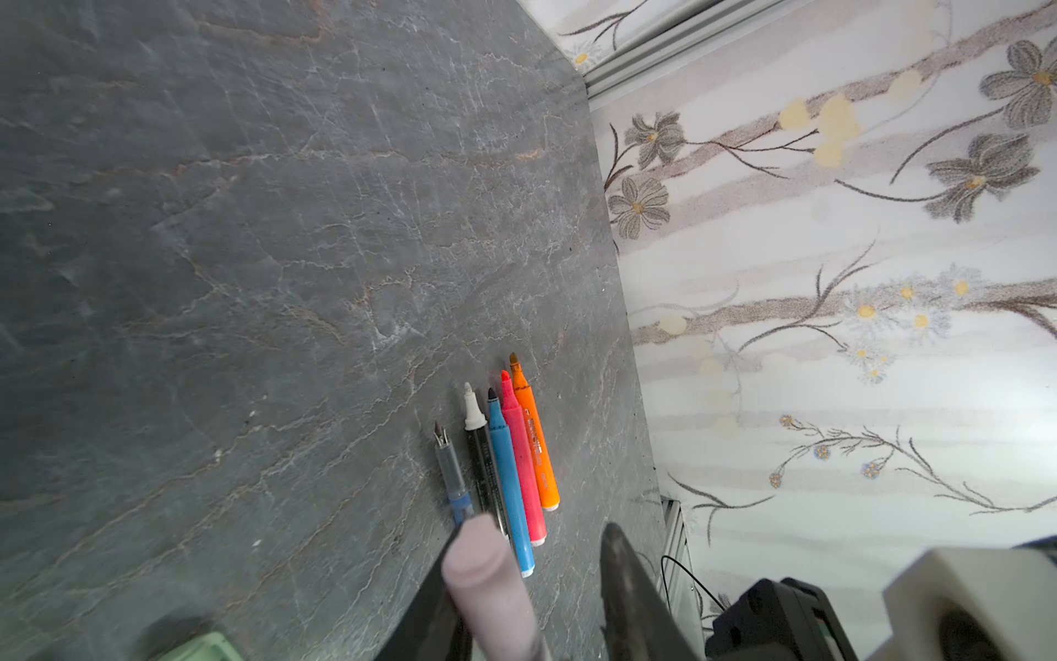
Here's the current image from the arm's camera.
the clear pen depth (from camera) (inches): 8.1
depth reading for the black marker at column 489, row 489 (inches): 8.9
